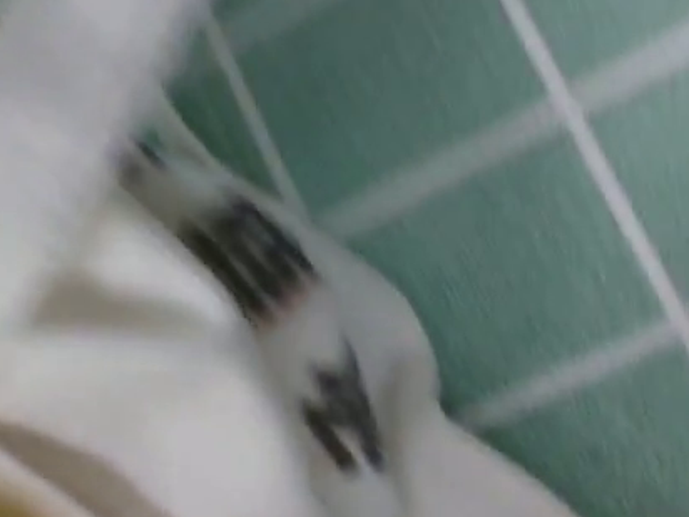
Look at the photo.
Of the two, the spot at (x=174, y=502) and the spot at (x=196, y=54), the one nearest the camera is the spot at (x=174, y=502).
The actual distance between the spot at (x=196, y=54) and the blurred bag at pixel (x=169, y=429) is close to 81 mm.
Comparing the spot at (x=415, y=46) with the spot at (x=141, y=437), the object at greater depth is the spot at (x=415, y=46).
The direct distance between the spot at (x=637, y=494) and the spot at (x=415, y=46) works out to 85 mm.
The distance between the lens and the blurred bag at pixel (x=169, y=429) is 230 mm.
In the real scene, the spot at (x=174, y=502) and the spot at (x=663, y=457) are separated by 82 mm, point to point.
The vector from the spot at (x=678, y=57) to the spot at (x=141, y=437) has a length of 110 mm.
